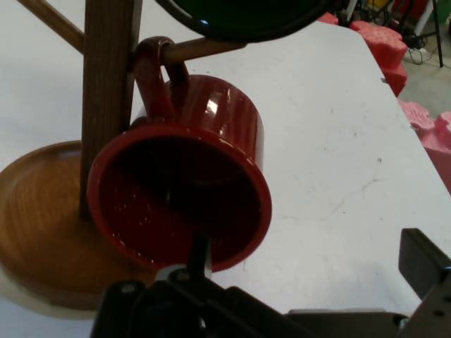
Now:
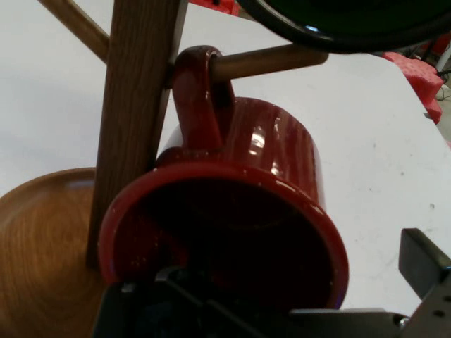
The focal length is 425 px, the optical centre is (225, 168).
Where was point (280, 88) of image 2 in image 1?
[248, 62]
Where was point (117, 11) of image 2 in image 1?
[87, 15]
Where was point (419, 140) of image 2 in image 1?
[374, 103]
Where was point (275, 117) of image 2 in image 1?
[220, 89]
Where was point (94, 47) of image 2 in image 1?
[72, 42]
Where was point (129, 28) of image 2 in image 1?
[97, 27]
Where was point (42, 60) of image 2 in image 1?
[27, 48]
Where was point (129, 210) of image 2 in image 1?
[109, 166]
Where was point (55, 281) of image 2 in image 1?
[56, 230]
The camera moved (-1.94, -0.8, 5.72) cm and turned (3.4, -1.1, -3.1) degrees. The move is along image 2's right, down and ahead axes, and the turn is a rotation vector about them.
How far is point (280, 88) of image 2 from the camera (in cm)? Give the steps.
Match in image 1: (248, 62)
Lens distortion: small
Corrected for the turn = (248, 62) rotated by (-3.4, 1.1, 3.1) degrees = (261, 90)
Disparity in x = 261 - 280 = -19 px
Pixels from centre = 261 - 225 = 36 px
Depth = (focal length × move right - pixels from centre × move ahead) / disparity = (425 × (-1.94) - 36 × 5.72) / (-19) = (-824.5 - 205.92) / (-19) = -1030.42 / (-19) = 54.2 cm
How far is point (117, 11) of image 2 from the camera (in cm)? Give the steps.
Match in image 1: (87, 15)
Lens distortion: small
Corrected for the turn = (87, 15) rotated by (-3.4, 1.1, 3.1) degrees = (106, 37)
Disparity in y = 37 - 11 = 26 px
Pixels from centre = 37 - 168 = -131 px
Depth = (focal length × move down - pixels from centre × move ahead) / disparity = (425 × (-0.8) - (-131) × 5.72) / 26 = (-340 - (-749.32)) / 26 = 409.32 / 26 = 15.7 cm
